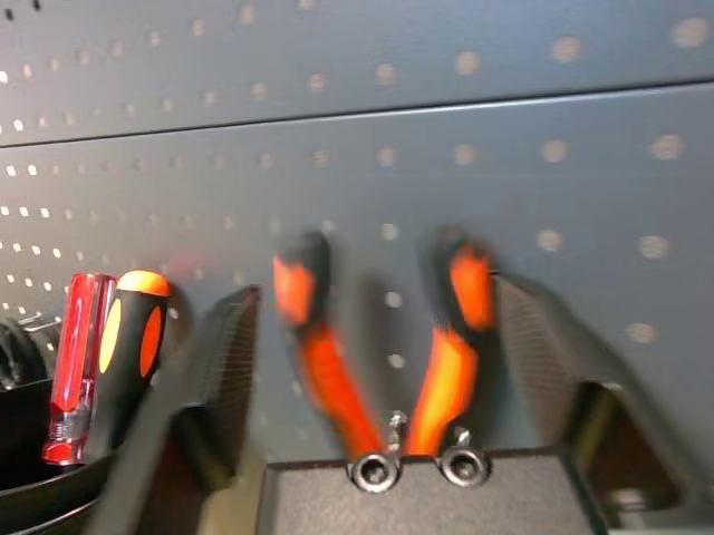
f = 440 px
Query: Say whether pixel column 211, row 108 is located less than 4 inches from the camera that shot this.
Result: nope
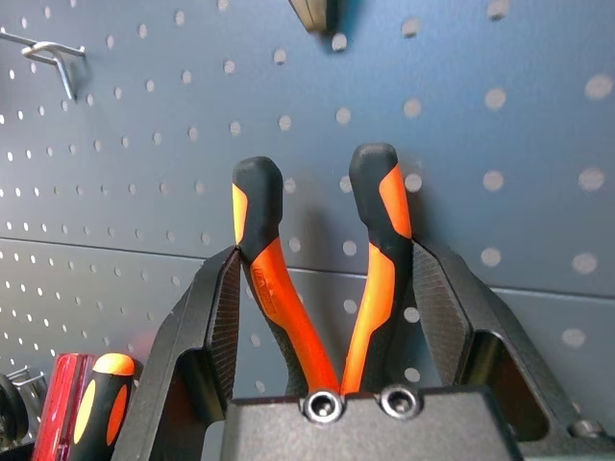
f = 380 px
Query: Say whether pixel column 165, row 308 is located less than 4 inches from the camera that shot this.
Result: nope
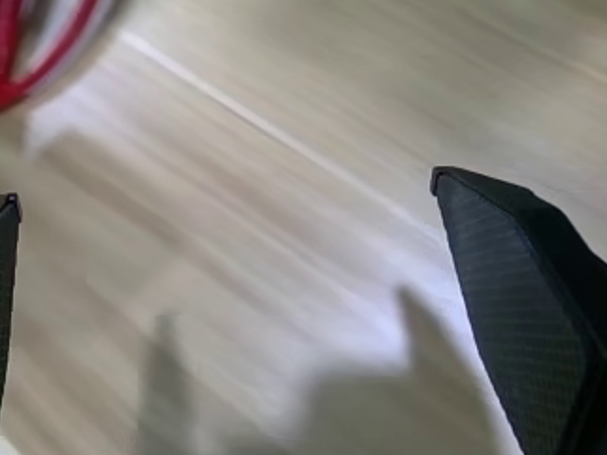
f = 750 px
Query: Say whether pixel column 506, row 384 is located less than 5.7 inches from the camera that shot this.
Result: yep
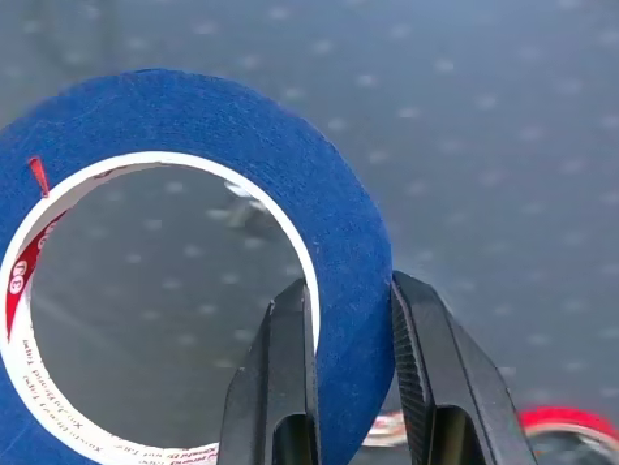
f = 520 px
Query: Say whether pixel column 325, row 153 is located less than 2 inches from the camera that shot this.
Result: nope
